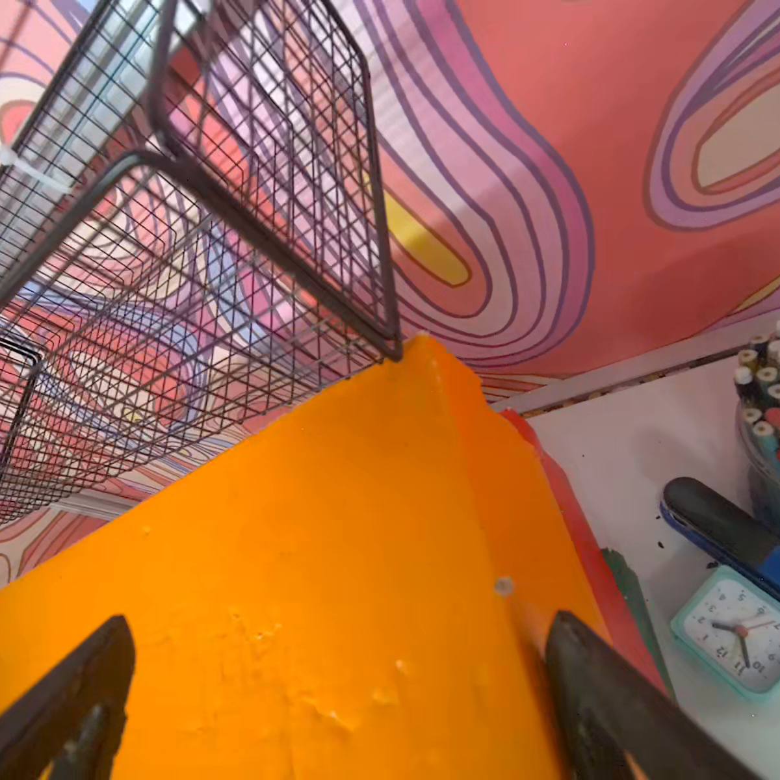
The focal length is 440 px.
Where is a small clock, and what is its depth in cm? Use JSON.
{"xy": [747, 637], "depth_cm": 29.5}
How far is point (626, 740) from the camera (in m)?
0.069
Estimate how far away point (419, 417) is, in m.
0.127
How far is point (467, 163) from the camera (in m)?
0.285
